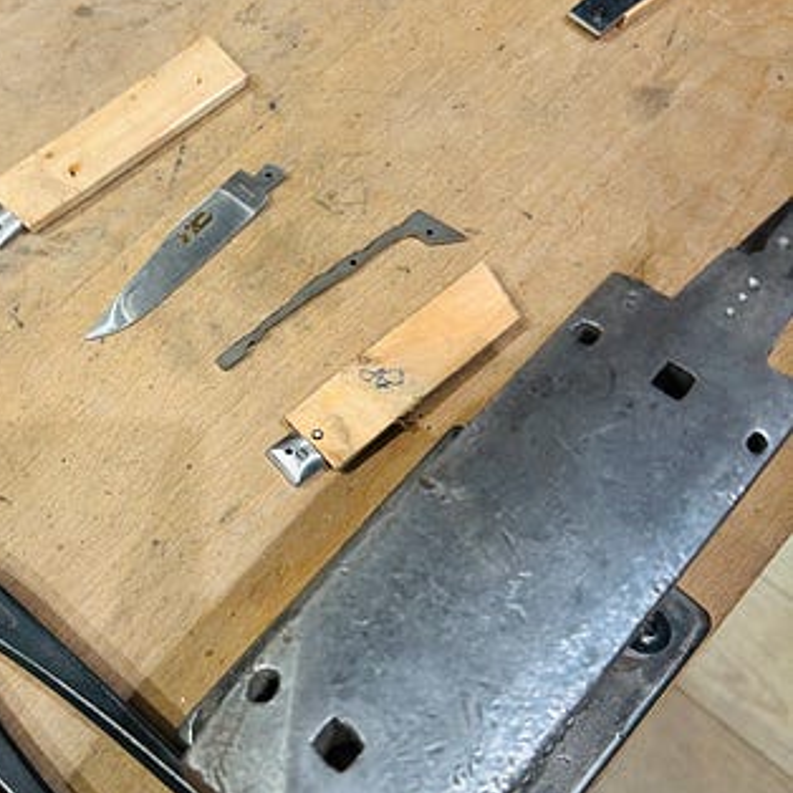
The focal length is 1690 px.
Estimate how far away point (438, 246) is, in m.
0.669
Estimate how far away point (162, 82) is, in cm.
70.1
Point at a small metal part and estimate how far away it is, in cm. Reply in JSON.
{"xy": [339, 274], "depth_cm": 66.4}
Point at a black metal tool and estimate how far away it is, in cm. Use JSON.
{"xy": [29, 789], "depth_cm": 56.2}
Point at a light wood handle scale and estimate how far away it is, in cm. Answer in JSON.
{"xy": [117, 135], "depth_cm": 68.9}
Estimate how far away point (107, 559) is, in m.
0.618
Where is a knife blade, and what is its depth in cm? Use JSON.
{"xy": [190, 246], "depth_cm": 67.2}
